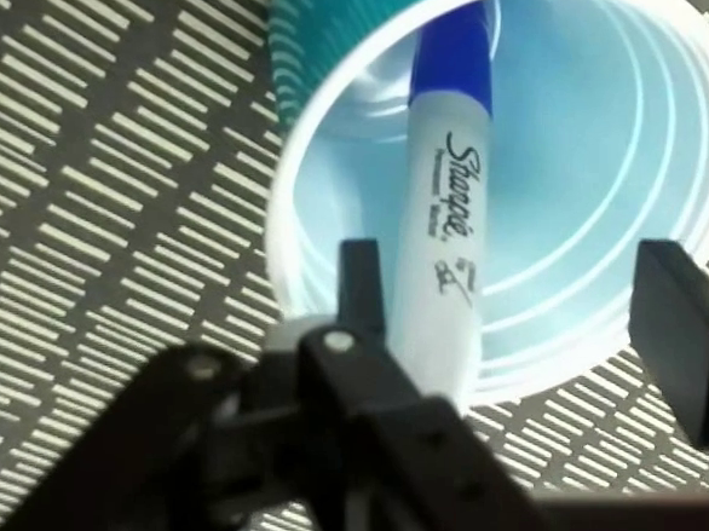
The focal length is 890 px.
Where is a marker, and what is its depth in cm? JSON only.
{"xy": [450, 179], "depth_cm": 20.0}
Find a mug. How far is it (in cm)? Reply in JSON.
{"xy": [580, 156], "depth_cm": 20.8}
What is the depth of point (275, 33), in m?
0.24
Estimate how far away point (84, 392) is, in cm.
31.4
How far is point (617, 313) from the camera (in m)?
0.19
